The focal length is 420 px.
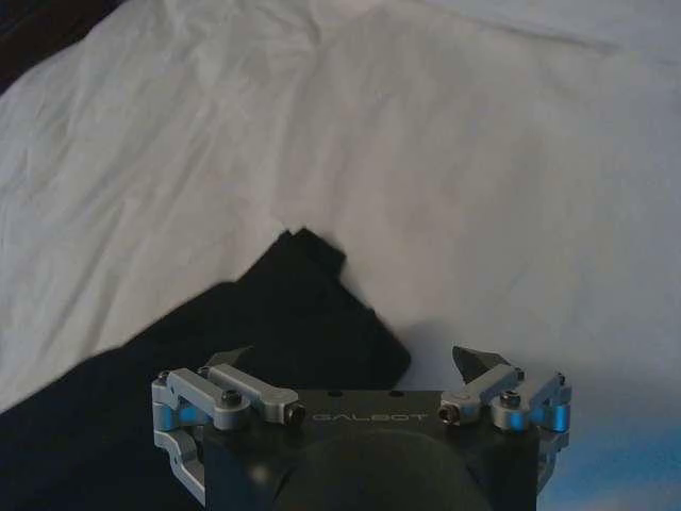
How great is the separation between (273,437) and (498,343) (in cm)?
16.2

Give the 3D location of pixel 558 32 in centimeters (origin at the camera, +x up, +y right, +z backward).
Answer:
(16.8, 16.5, -30.6)

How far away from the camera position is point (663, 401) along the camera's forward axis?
19.1 centimetres

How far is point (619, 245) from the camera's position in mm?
233

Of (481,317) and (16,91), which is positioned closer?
(481,317)

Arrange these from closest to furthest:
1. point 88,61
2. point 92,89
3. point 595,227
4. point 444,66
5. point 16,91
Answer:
point 595,227 < point 444,66 < point 92,89 < point 88,61 < point 16,91

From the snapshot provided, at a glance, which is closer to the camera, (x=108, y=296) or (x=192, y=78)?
(x=108, y=296)

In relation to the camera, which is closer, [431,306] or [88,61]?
[431,306]

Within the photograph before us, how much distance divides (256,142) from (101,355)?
260 mm

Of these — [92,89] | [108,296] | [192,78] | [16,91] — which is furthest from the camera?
[16,91]

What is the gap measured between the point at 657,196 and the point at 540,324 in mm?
100

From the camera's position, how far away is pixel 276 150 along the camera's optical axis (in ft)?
1.42

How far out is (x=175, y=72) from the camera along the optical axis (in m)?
0.70

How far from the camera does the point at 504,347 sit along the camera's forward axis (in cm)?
23.4

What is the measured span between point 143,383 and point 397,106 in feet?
1.04

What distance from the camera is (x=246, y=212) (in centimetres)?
40.9

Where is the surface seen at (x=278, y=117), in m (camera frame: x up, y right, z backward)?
(0.154, -0.063, -0.454)

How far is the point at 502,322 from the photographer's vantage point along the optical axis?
0.794 ft

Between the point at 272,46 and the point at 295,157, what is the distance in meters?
0.28

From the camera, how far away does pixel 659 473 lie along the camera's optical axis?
180 millimetres

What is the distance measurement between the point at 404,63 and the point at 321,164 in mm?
137

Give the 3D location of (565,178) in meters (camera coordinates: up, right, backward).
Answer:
(0.052, 0.150, -0.270)

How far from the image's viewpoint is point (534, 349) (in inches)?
8.92
